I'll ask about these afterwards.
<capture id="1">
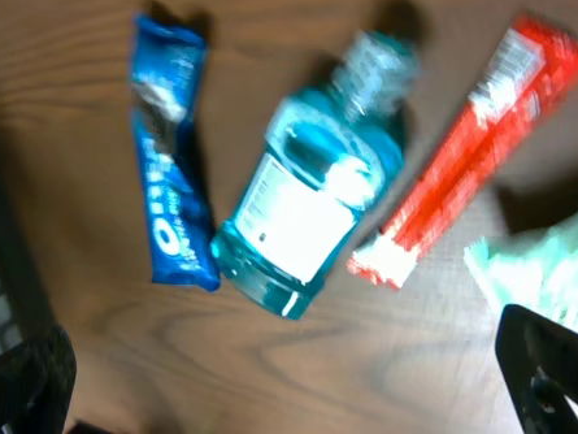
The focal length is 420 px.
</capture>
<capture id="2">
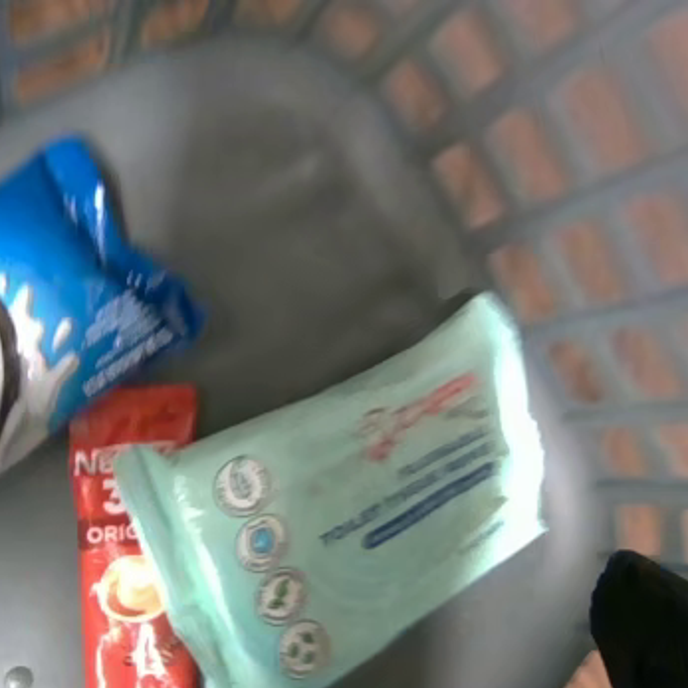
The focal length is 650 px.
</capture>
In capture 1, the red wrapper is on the right.
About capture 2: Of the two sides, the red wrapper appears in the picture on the left.
